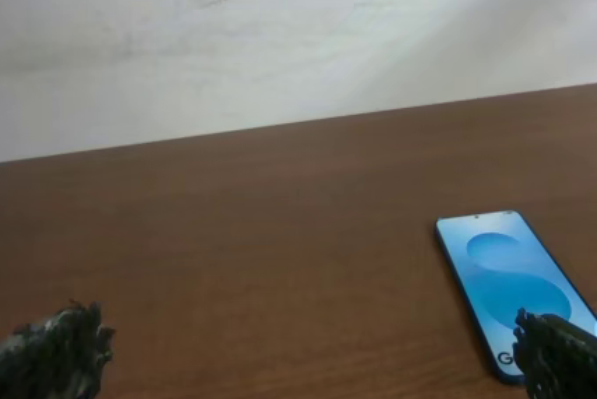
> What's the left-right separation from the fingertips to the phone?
Right 14.0 cm
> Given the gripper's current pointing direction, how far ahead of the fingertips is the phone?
About 19.5 cm
